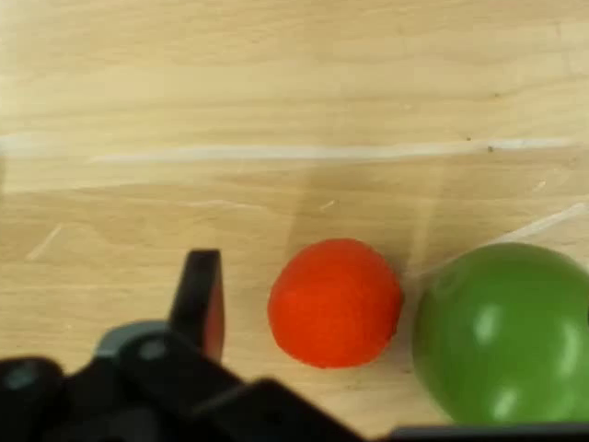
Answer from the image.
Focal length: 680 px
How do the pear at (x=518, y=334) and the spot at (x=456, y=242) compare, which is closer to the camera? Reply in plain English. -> Of the two, the pear at (x=518, y=334) and the spot at (x=456, y=242), the one nearest the camera is the pear at (x=518, y=334).
